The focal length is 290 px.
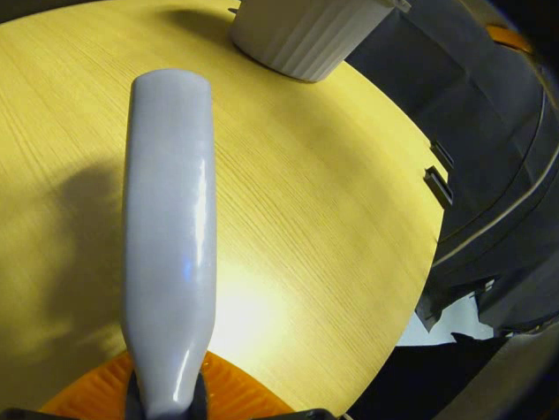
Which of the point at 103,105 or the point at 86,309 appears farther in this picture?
the point at 103,105

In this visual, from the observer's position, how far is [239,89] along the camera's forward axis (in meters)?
0.246

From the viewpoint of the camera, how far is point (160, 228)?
3.35 inches

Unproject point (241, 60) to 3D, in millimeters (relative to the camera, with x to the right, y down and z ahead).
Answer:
(-25, -187, 274)

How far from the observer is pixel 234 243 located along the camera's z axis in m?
0.177

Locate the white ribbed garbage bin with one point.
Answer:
(310, 15)

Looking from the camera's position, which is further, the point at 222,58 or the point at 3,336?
the point at 222,58

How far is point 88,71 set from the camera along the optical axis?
6.66 inches

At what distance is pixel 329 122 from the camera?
0.297 metres

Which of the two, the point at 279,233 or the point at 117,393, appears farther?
the point at 279,233

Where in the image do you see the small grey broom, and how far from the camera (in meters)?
(169, 227), 0.086 meters

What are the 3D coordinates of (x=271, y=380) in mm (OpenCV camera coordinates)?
(6, 124, 156)

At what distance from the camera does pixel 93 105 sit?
0.160m

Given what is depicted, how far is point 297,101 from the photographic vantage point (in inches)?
11.19

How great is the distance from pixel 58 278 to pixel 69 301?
0.015m

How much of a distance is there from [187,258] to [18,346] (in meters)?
0.120

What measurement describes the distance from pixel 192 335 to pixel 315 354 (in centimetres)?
13.4

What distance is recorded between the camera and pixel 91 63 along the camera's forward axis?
0.571 ft

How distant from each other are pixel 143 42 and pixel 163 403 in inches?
12.67
